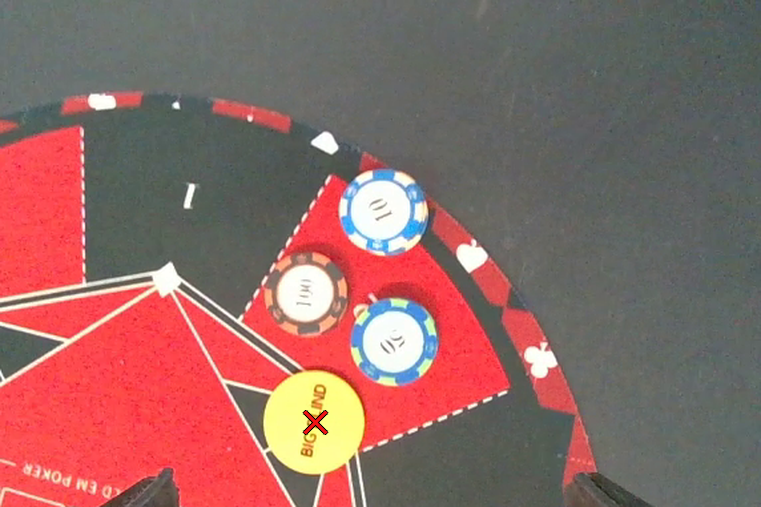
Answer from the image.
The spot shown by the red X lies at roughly 248 millimetres from the camera.
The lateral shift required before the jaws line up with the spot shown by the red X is 24 millimetres to the left.
